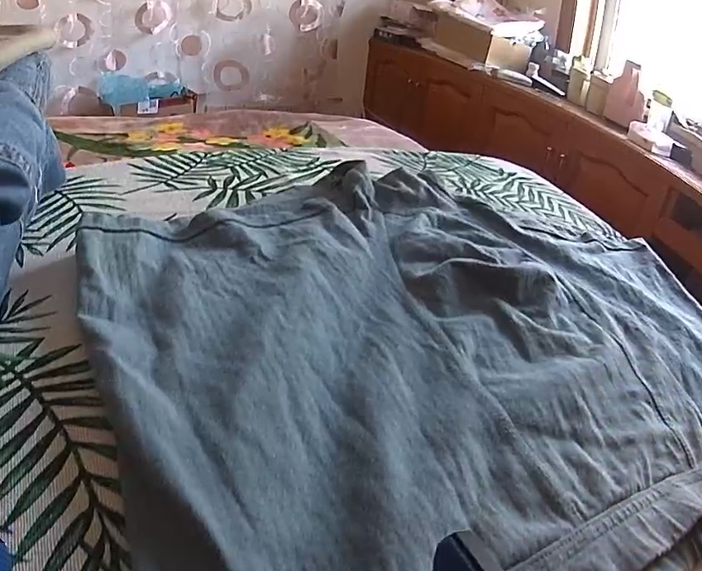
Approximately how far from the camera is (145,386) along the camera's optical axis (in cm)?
16.2

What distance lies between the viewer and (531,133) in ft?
5.14

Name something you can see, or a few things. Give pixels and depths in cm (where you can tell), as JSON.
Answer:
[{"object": "stitched hem", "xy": [672, 496]}, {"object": "pants", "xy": [383, 371], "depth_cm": 20.5}]

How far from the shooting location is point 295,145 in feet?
4.19

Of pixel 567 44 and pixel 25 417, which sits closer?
pixel 25 417

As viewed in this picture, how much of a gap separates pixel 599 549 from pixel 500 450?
0.181 ft

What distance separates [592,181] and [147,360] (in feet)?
4.93

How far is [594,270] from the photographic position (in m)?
0.34

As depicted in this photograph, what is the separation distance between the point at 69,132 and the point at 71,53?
77.3cm

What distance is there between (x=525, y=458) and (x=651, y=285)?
264mm

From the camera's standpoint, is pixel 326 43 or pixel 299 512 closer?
pixel 299 512

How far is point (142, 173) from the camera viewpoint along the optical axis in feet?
1.15

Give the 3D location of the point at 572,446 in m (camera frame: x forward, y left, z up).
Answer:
(0.194, -0.096, -0.060)

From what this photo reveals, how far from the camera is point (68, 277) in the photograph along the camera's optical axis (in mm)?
229

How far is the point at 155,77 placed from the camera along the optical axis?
1823 millimetres

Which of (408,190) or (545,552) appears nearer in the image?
(545,552)

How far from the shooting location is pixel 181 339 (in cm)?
19.2

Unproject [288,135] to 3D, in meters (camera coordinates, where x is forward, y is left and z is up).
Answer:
(1.327, 0.149, 0.403)
